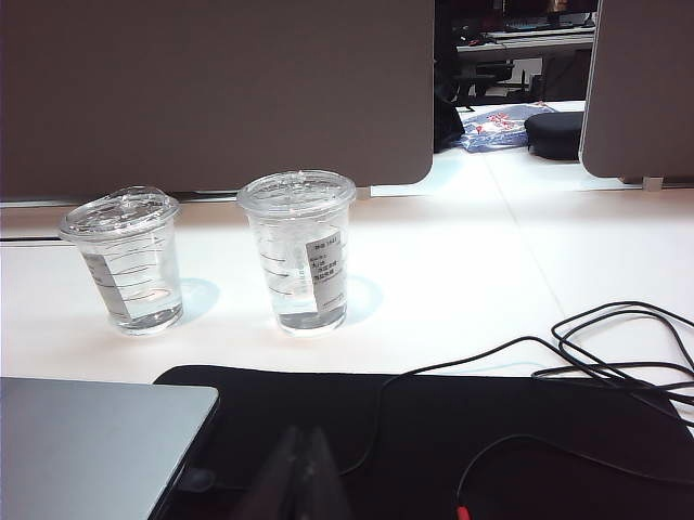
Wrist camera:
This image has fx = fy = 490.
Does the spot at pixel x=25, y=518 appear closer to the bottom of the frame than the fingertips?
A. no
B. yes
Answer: B. yes
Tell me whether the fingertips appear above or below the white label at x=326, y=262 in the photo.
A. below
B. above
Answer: A. below
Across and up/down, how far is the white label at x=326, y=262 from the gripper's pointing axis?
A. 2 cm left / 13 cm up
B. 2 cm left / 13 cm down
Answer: B. 2 cm left / 13 cm down
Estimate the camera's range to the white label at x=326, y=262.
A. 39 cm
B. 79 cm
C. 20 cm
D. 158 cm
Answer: A. 39 cm
